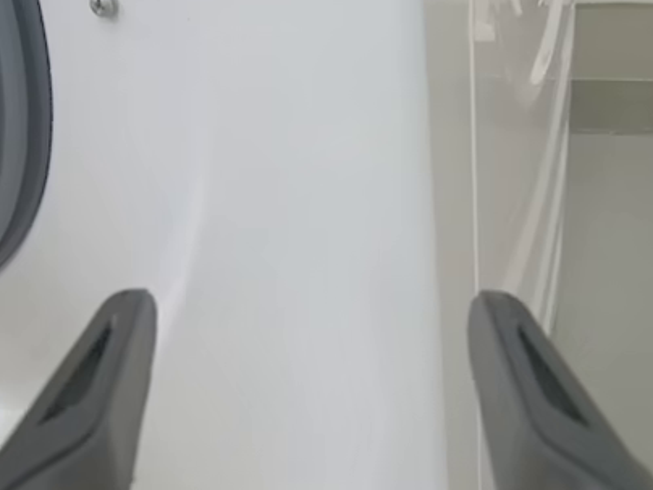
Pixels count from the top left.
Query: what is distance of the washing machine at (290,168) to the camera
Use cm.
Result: About 21.5 centimeters.
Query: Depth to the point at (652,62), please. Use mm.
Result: 955 millimeters, roughly.
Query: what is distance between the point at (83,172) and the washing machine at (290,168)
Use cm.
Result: Roughly 9.2 centimeters.
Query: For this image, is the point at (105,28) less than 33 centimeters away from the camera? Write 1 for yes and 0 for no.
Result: 1
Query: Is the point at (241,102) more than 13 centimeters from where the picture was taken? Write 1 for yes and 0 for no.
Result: 1
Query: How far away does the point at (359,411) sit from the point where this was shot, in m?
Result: About 0.267 meters.
